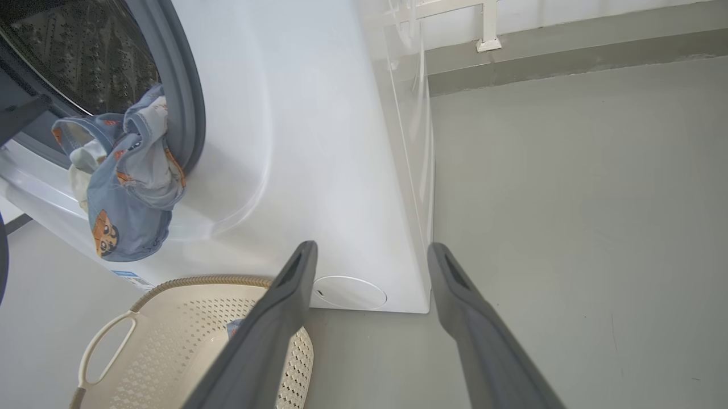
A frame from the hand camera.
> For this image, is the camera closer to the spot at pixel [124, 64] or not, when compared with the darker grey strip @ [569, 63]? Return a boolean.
true
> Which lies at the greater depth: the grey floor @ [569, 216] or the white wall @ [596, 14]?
the white wall
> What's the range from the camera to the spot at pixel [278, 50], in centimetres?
16.3 cm
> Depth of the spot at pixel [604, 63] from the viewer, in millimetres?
716 mm
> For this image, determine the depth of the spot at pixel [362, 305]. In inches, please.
16.2 in
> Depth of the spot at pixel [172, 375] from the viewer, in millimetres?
443 mm
